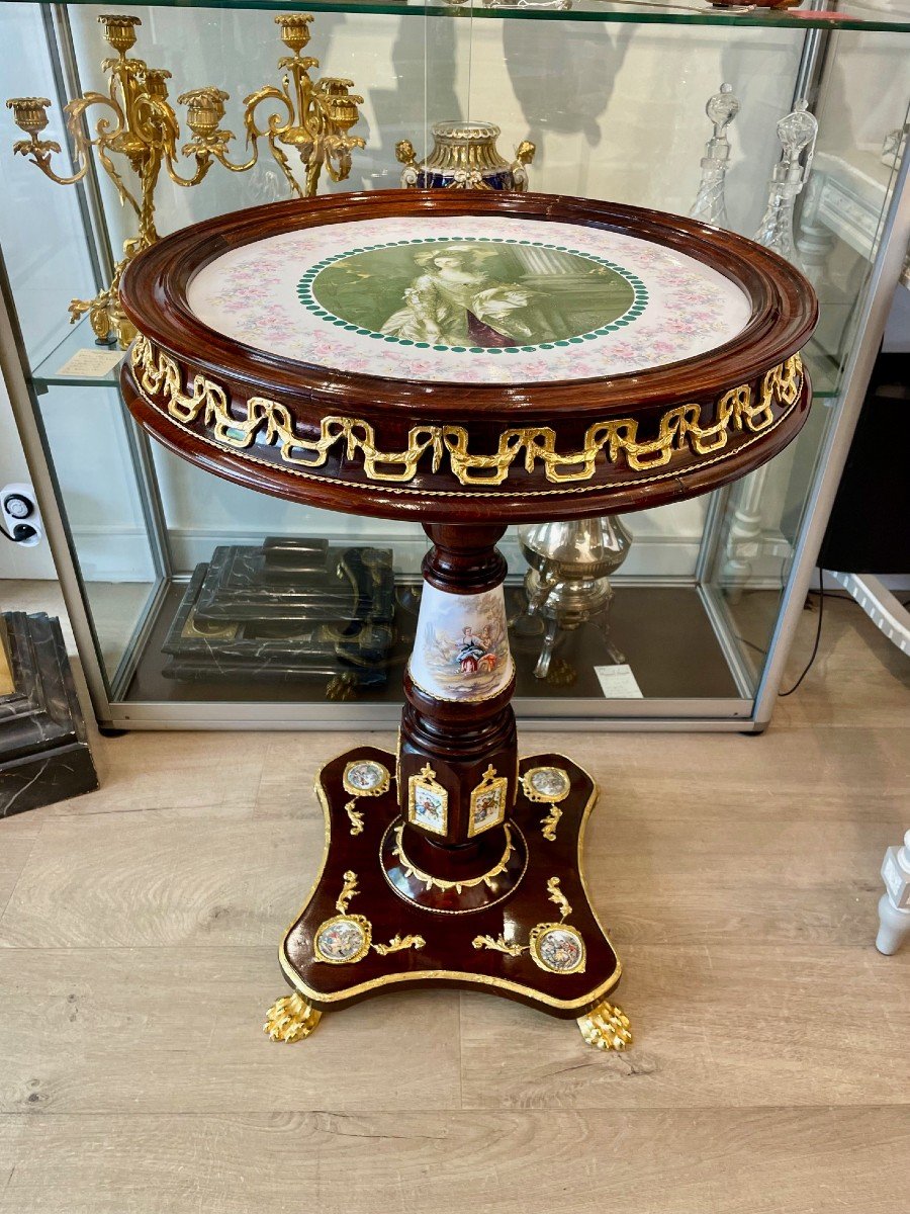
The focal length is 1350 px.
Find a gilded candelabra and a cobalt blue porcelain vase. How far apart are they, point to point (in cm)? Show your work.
Gilded candelabra: at (207, 142), depth ~ 149.2 cm
Cobalt blue porcelain vase: at (465, 160), depth ~ 156.2 cm
Difference across the image ~ 28.5 cm
Depth difference = 156.2 - 149.2 = 7.0 cm
Distance = sqrt(difference across the image**2 + depth difference**2) = sqrt(28.5**2 + 7.0**2) = 29.3 cm
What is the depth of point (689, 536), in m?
2.030
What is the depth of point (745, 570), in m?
1.932
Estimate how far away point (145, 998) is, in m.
1.512
